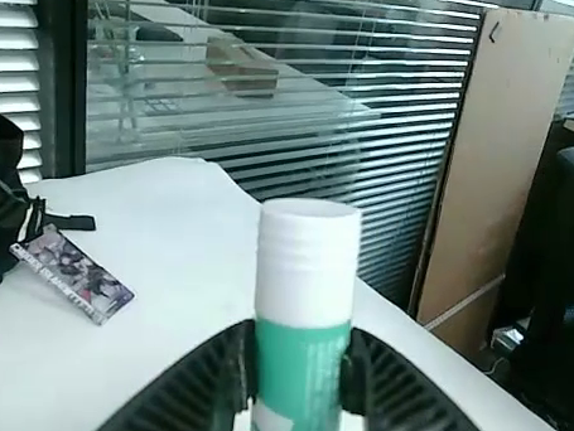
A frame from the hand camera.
- How far back from the lens is the small card located at (72,274)? Answer in a sentence.
- From the viewpoint of this photo, the small card located at (72,274) is 49.6 cm away.
- What depth does the camera see point (556,23) at? Answer in a sentence.
- Point (556,23) appears at a camera distance of 108.1 cm.
- Camera distance of point (121,29)? Answer in a sentence.
- Point (121,29) has a depth from the camera of 66.1 cm.
- does the camera sit more than 200 cm from point (280,168)
- Nope
